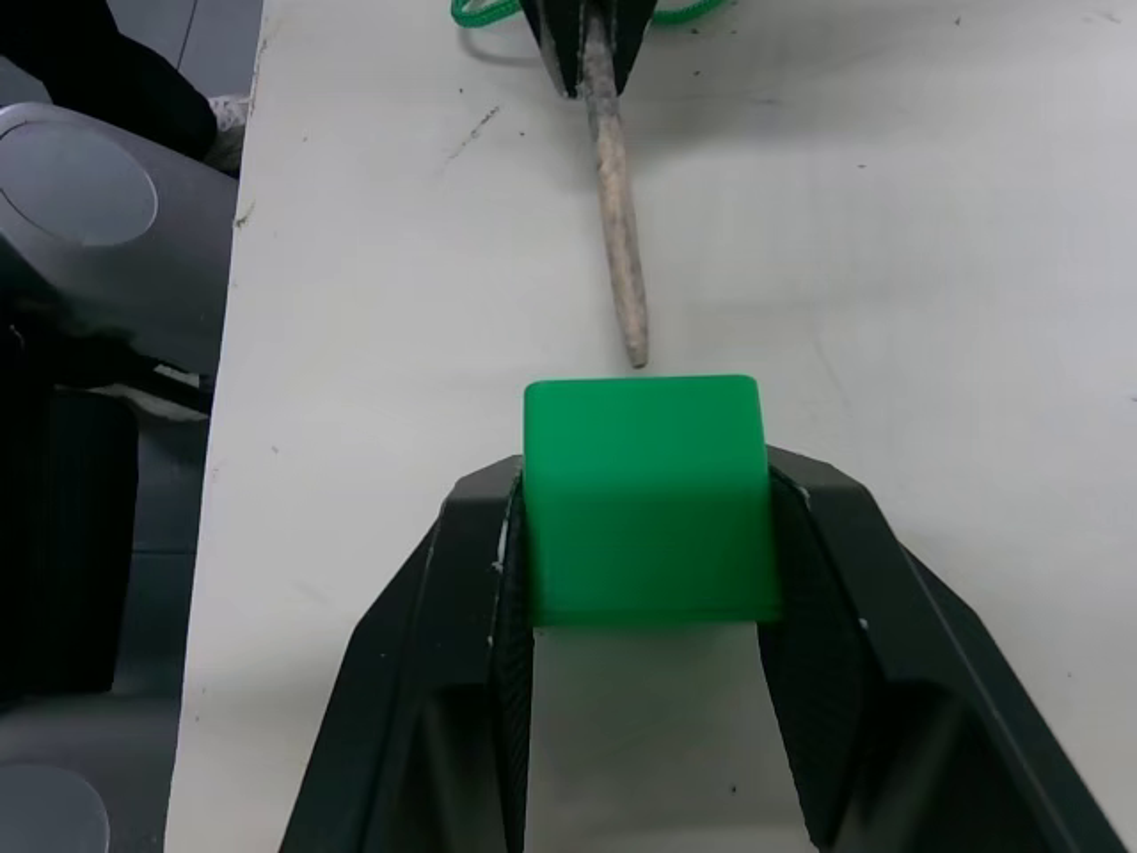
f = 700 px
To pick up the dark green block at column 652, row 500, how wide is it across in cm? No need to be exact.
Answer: 3cm
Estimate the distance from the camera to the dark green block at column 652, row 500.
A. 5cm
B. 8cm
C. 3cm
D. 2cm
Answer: B. 8cm
